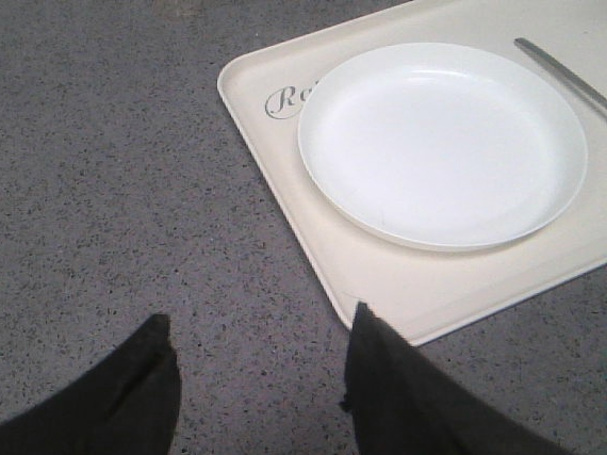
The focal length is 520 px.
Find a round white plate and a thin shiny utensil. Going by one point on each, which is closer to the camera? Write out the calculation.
Round white plate: at (440, 144), depth ≈ 36.3 cm
Thin shiny utensil: at (539, 53), depth ≈ 41.0 cm
Depths: 36.3 < 41.0
Closer: round white plate
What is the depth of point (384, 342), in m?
0.102
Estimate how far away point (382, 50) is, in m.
0.399
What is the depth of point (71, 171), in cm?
37.7
